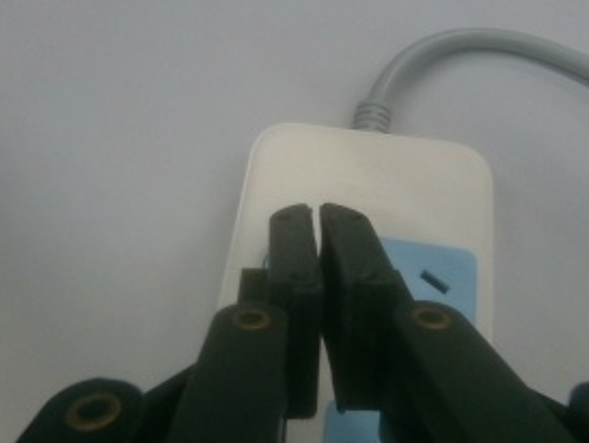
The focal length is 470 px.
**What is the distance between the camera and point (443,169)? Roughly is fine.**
I'd estimate 13 centimetres.

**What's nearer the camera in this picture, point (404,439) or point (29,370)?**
Point (404,439), I think.

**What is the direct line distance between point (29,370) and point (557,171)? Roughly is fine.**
It comes to 19 centimetres.

